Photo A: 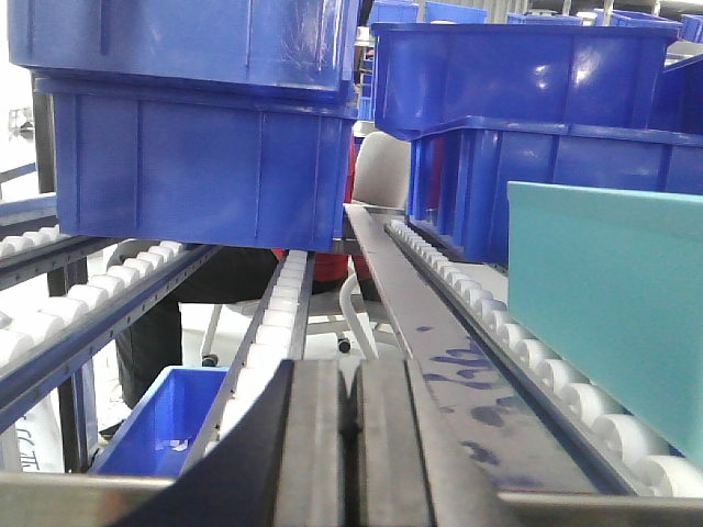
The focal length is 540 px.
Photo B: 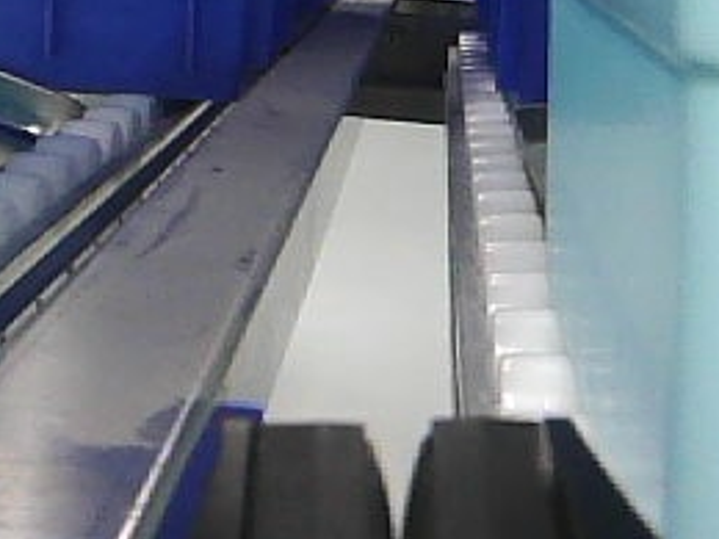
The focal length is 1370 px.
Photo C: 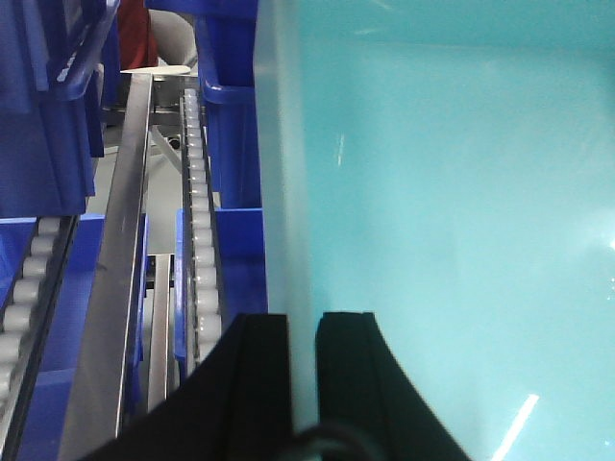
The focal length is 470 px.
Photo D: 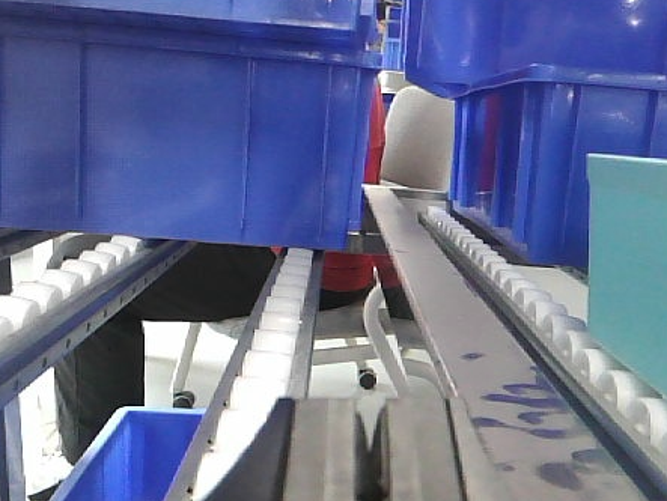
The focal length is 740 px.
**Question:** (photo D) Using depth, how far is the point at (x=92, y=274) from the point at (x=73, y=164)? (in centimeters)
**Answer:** About 11.1 cm.

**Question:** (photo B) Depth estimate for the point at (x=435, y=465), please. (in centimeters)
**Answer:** About 10.8 cm.

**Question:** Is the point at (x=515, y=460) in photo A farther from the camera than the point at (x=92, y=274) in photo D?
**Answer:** No.

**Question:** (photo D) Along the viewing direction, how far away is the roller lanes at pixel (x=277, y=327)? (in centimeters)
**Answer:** About 44.1 cm.

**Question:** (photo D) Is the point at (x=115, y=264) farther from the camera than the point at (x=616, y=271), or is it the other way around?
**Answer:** The point at (x=115, y=264).

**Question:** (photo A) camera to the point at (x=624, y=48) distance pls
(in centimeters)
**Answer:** About 77.3 cm.

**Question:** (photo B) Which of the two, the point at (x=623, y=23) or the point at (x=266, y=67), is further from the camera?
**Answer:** The point at (x=266, y=67).

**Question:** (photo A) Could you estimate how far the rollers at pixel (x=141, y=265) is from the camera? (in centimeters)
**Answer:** About 56.5 cm.

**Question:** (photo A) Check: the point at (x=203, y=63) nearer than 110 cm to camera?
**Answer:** Yes.

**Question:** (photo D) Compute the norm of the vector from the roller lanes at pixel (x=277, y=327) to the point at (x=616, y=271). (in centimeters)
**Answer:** About 19.2 cm.

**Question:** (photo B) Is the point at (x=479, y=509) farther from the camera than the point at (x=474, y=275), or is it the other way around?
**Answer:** The point at (x=474, y=275).

